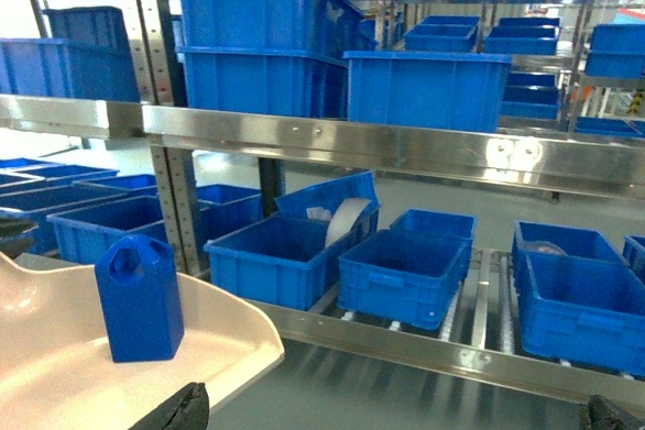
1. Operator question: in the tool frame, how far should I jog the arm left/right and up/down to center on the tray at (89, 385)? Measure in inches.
Left by 7.6 in, down by 5.8 in
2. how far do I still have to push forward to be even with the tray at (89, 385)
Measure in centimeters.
14.3 cm
